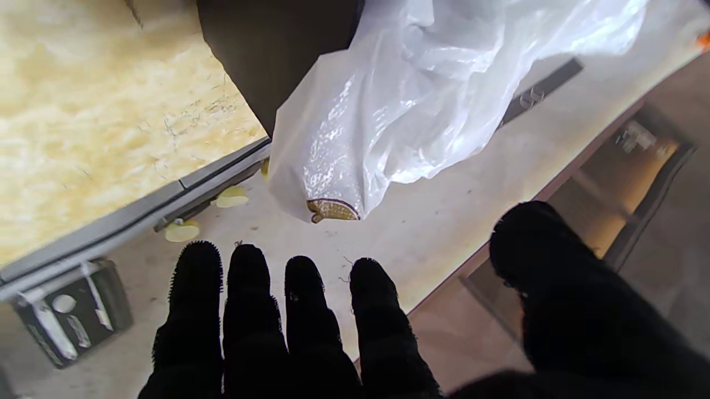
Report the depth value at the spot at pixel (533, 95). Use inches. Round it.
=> 26 inches
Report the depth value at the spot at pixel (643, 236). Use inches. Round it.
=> 19 inches
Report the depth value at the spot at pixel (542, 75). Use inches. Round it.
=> 28 inches
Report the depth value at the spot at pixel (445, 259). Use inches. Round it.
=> 16 inches
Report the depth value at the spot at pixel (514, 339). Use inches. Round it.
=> 15 inches
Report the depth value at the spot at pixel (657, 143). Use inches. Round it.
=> 24 inches
